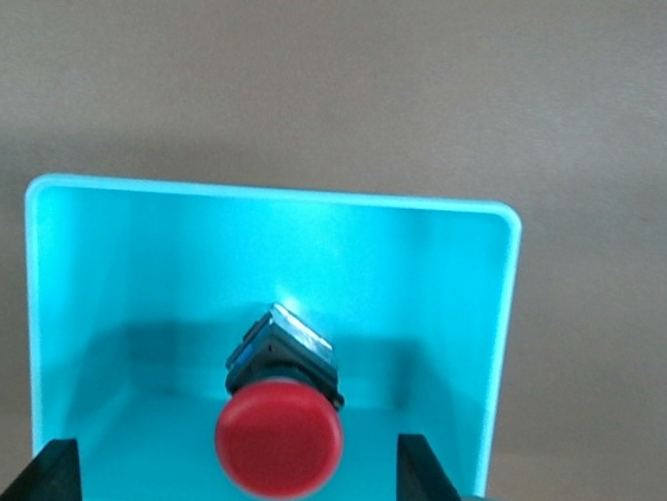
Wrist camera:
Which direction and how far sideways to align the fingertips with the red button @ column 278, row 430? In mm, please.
Right 11 mm
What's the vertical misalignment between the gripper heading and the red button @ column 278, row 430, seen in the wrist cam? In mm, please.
Up 9 mm
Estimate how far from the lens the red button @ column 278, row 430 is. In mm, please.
156 mm
